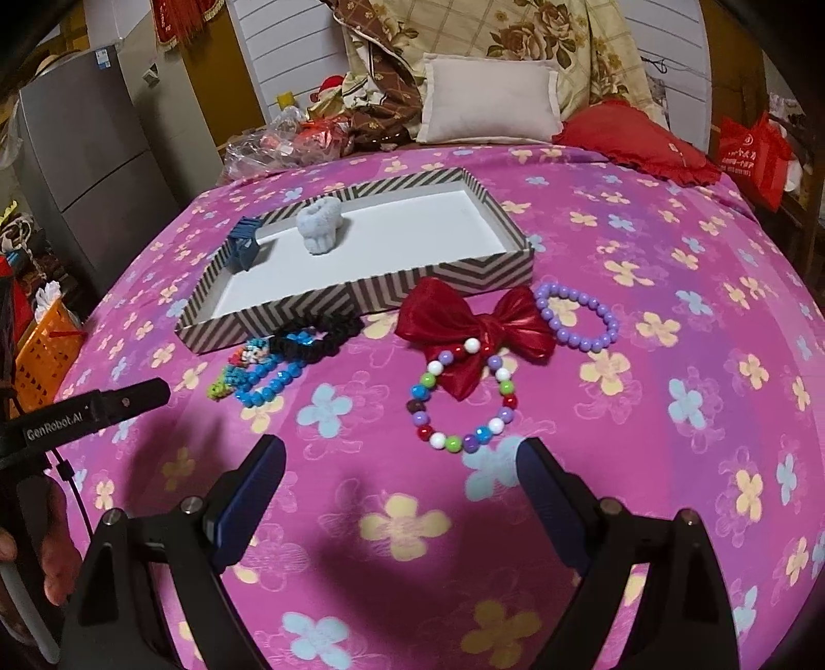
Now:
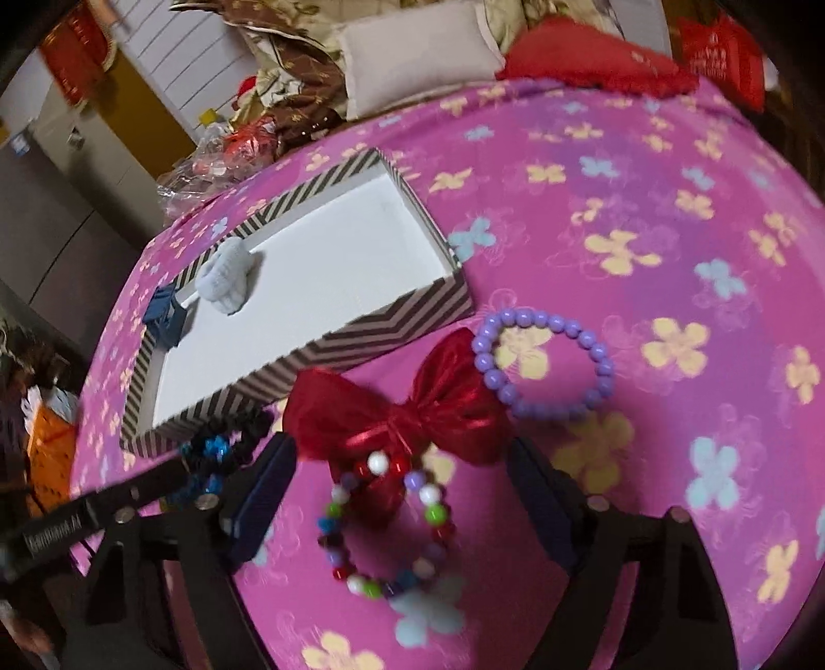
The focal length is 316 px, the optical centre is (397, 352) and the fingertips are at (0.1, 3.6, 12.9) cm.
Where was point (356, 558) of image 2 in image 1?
[434, 423]
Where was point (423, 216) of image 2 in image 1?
[503, 218]
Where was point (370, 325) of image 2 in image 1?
[471, 267]
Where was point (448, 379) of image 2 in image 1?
[519, 309]
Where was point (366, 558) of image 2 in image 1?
[445, 421]
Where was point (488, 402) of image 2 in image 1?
[543, 327]
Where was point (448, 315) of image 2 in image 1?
[517, 278]
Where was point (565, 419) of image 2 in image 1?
[587, 349]
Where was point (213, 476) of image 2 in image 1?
[294, 362]
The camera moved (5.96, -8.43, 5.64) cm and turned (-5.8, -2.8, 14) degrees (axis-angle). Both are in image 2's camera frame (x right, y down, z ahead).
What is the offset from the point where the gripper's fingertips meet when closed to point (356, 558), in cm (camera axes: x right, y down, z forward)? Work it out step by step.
Match in image 1: (434, 423)
Lens distortion: too large to triangulate
Depth by eye ≈ 12.9 cm
Right of the camera ≈ -2.0 cm
Down from the camera ≈ 10.0 cm
From the fingertips = (right, down, depth) − fingertips = (-2.0, 10.0, 12.9) − (0.1, 3.6, 12.9) = (-2.1, 6.4, 0.0) cm
Between the fingers? no
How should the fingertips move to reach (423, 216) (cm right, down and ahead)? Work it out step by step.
Match in image 1: (503, 218)
Lens distortion: too large to triangulate
Depth by eye ≈ 19.2 cm
Right of the camera ≈ 1.7 cm
Down from the camera ≈ -8.9 cm
From the fingertips = (right, down, depth) − fingertips = (1.7, -8.9, 19.2) − (0.1, 3.6, 12.9) = (1.6, -12.5, 6.3) cm
Between the fingers? no
